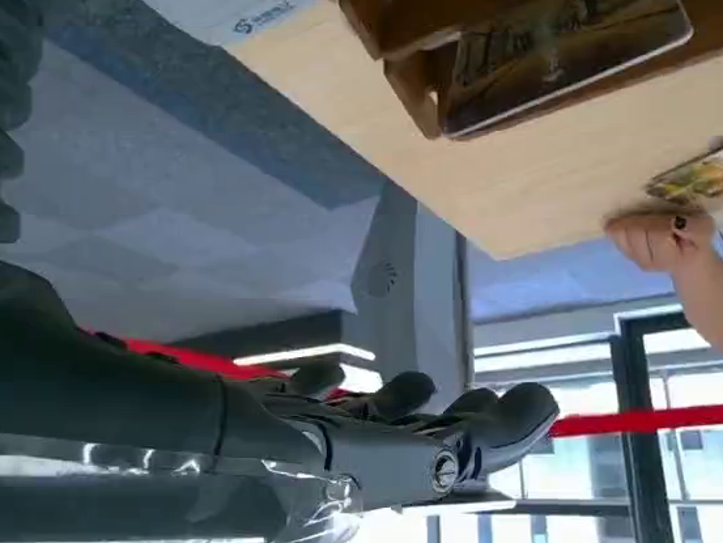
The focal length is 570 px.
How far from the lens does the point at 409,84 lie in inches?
7.56

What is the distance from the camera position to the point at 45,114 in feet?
5.524

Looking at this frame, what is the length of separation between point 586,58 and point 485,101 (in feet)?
0.079

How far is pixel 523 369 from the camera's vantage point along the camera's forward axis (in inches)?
155.68

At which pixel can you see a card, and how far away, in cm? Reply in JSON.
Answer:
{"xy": [565, 41], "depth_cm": 12.8}

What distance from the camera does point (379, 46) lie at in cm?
18.0

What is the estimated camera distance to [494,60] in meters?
0.142

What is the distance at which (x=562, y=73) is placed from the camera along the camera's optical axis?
120 mm

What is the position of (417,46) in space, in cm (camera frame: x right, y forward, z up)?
(1.8, 17.6, 7.1)

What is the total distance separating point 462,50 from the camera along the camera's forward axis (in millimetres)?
157

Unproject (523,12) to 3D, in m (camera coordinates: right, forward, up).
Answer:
(0.045, 0.151, 0.072)

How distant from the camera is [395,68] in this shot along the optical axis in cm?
18.6
